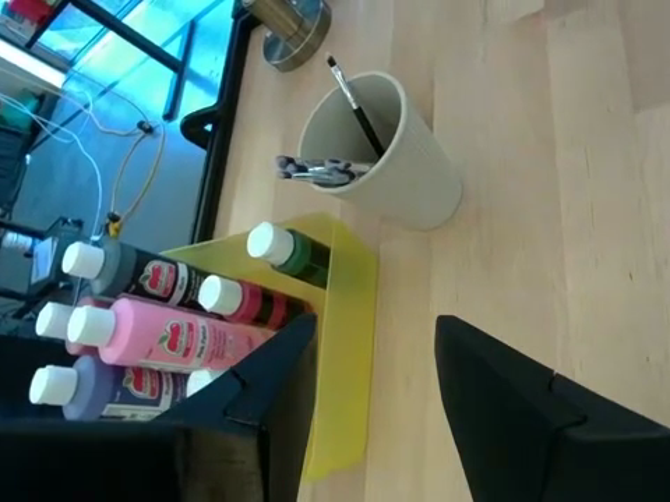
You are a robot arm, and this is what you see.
Q1. Is the cup at 408,188 currently to the right of your hand?
A1. yes

Q2. Given the location of the yellow tray at 344,304, what camera-frame translation (left/right, up/down, forward/back) would bring the cup at 408,188 to it?
A2. left: 4.0 centimeters, down: 7.7 centimeters and forward: 3.1 centimeters

